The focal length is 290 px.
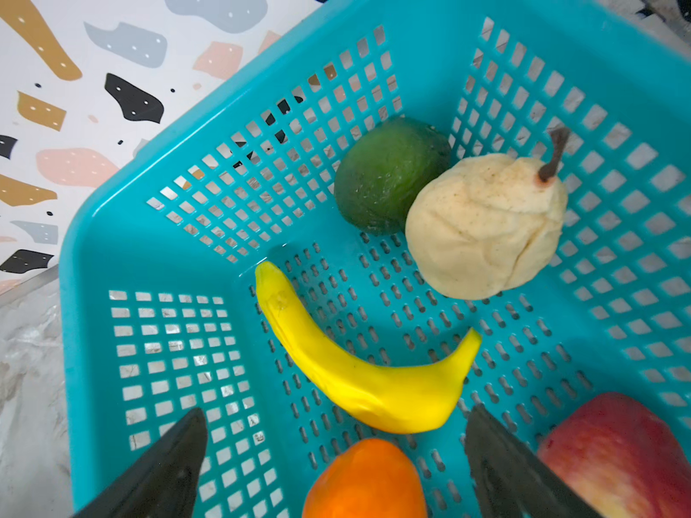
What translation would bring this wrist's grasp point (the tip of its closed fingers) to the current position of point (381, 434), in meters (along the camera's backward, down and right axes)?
(-0.086, 0.052, 0.026)

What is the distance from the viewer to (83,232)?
0.514 feet

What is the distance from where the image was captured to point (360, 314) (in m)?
0.204

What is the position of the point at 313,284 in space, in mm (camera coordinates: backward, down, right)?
(-220, 18, -25)

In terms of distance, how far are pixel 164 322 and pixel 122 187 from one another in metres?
0.077

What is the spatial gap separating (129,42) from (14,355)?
0.332 m

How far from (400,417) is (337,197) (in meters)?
0.124

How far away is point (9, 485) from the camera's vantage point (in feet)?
0.839

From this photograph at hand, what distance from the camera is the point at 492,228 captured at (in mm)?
121

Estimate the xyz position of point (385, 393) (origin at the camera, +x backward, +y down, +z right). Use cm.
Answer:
(-15.6, 6.7, 2.1)

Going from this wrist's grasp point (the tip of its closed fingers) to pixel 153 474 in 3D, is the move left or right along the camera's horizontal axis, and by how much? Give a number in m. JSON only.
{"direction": "left", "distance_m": 0.041}

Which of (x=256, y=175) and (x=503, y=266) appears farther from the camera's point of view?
(x=256, y=175)

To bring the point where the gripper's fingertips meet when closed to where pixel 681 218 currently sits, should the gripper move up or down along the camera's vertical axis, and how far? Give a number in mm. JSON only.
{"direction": "up", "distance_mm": 63}

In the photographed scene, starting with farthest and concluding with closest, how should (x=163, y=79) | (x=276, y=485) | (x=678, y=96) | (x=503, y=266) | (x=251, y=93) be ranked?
(x=163, y=79), (x=276, y=485), (x=251, y=93), (x=503, y=266), (x=678, y=96)

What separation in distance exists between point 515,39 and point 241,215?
18.1 centimetres

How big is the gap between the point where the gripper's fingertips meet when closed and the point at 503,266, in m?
0.094

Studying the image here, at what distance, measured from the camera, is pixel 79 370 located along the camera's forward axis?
0.129m

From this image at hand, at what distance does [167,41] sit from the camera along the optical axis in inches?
7.75

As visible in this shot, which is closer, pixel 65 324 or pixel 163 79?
pixel 65 324

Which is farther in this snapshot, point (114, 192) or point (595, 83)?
point (114, 192)

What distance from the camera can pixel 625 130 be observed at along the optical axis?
0.367 feet

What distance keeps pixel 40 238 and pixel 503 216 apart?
44.6cm

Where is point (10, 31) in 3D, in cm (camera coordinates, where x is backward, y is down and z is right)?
(-16.7, -12.9, -20.3)

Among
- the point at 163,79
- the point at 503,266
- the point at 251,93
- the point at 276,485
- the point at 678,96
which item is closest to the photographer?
the point at 678,96

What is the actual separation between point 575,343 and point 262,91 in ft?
0.703

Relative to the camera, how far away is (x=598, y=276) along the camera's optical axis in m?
0.144

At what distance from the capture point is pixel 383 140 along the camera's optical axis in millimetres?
170
